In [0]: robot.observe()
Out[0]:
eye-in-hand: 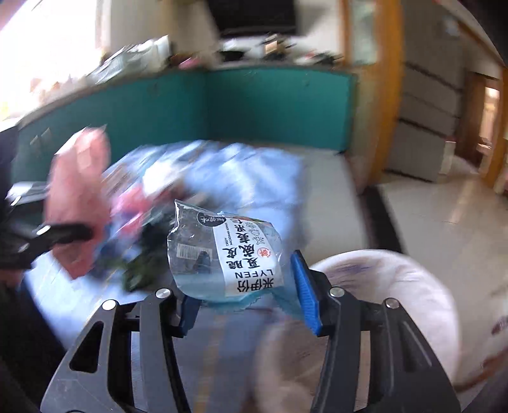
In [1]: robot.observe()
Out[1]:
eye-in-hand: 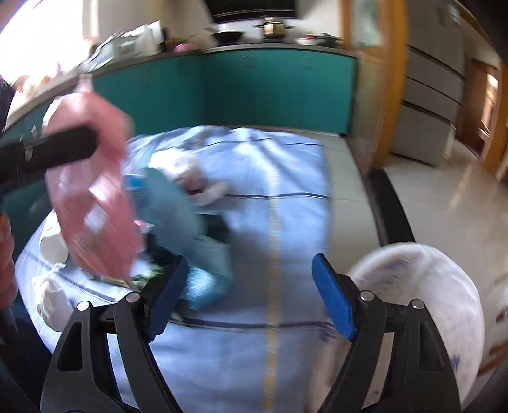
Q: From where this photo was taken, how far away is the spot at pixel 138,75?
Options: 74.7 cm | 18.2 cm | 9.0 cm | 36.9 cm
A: 74.7 cm
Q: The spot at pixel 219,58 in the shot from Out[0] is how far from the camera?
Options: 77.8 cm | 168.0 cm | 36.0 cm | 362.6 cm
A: 168.0 cm
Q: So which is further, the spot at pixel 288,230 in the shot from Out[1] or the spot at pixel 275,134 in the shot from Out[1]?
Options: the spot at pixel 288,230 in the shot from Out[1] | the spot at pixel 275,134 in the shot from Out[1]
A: the spot at pixel 275,134 in the shot from Out[1]
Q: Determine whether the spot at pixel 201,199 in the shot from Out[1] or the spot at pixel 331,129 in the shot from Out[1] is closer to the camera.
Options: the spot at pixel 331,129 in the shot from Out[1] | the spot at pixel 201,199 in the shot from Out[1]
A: the spot at pixel 201,199 in the shot from Out[1]
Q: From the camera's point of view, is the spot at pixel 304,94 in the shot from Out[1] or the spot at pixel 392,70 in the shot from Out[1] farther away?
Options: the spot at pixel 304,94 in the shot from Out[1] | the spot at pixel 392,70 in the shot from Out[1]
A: the spot at pixel 304,94 in the shot from Out[1]
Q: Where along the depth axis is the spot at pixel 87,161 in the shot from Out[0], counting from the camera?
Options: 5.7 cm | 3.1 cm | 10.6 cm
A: 10.6 cm
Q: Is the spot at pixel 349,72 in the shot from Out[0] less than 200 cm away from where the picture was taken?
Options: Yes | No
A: Yes
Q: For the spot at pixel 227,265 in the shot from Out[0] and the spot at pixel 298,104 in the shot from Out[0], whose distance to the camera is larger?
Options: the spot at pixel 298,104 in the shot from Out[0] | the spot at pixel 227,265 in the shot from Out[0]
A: the spot at pixel 298,104 in the shot from Out[0]
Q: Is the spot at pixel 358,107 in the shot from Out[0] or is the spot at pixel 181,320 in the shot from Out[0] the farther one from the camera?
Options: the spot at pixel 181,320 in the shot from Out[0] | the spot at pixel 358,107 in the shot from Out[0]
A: the spot at pixel 358,107 in the shot from Out[0]
